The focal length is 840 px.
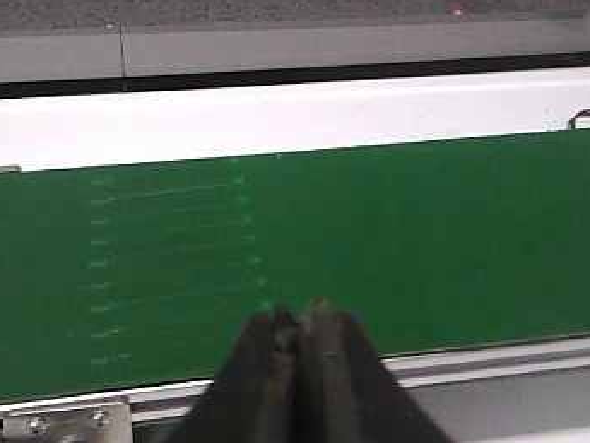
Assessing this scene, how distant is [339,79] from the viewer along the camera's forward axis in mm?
664

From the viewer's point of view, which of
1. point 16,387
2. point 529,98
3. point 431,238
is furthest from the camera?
point 529,98

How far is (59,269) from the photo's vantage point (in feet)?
1.297

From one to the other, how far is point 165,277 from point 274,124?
0.780 ft

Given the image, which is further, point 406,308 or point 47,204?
point 47,204

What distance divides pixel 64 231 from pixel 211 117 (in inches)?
8.60

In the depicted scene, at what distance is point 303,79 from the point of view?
65.8cm

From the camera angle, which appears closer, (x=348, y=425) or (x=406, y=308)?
(x=348, y=425)

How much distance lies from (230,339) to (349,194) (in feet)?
0.378

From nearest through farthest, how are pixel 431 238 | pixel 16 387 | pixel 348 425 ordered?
1. pixel 348 425
2. pixel 16 387
3. pixel 431 238

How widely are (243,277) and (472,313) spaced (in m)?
0.107

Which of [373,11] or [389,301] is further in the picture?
[373,11]

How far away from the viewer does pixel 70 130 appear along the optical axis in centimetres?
58.9

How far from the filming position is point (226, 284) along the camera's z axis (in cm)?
39.2

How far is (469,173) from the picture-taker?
461 mm

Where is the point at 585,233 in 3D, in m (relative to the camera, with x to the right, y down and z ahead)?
(0.148, 0.006, 0.429)

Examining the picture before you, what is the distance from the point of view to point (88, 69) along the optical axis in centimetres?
61.9

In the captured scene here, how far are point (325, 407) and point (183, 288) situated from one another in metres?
0.309

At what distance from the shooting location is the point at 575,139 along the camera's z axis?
48.8 cm

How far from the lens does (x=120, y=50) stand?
0.612 metres

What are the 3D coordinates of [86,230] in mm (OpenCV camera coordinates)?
(-103, 4, 415)

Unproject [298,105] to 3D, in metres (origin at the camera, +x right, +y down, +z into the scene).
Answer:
(0.003, -0.088, 0.626)

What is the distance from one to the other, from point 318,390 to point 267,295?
29.8 centimetres
